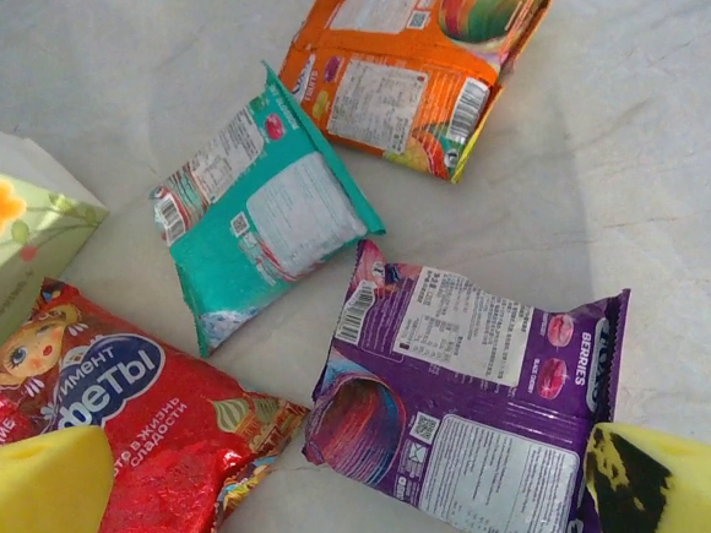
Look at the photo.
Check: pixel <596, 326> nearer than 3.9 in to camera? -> no
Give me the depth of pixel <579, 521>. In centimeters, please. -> Maybe 20.8 cm.
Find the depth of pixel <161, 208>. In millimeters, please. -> About 338 mm from the camera.
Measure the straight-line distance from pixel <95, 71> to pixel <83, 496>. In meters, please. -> ~0.486 m
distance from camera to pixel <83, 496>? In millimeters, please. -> Estimated at 83 mm.
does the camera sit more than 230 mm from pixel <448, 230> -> yes
